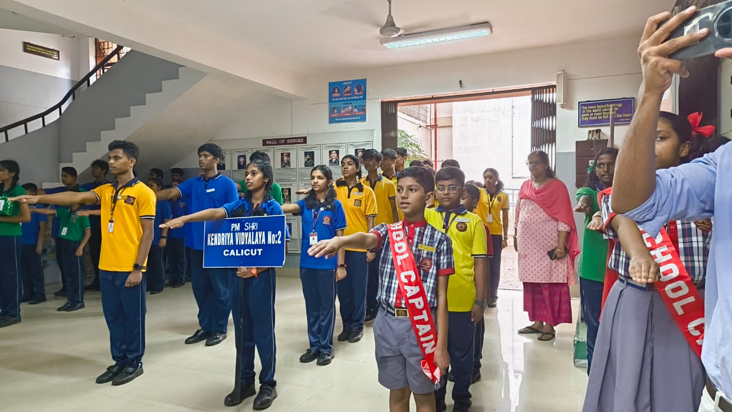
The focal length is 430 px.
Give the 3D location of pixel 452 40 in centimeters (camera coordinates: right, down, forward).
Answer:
(100, -190, 490)

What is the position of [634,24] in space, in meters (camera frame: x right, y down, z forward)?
(2.97, -2.00, 4.71)

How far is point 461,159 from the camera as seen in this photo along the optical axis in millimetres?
14703

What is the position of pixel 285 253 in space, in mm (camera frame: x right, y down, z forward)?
(-452, 264, 2385)

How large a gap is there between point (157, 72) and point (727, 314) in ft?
22.9

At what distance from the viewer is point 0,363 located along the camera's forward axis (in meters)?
3.34

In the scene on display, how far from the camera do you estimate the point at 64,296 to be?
18.2ft

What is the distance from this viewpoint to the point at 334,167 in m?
6.56

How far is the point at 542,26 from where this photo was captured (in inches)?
187

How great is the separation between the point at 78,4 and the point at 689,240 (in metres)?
4.61

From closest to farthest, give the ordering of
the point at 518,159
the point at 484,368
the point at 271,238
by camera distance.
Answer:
the point at 271,238 < the point at 484,368 < the point at 518,159

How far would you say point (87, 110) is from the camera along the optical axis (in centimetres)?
678

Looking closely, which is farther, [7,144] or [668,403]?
[7,144]

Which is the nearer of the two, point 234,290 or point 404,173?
point 404,173

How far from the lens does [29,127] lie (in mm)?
7531

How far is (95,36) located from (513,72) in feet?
15.7

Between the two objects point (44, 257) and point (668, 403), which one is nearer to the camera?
point (668, 403)

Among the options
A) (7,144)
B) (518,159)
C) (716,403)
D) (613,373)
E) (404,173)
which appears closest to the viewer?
(716,403)

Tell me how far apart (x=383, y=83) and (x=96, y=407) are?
16.9 ft

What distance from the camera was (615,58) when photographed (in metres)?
5.18

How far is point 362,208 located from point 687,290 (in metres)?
2.76

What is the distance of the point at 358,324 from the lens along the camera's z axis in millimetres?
3881

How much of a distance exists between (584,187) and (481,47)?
3.28 meters
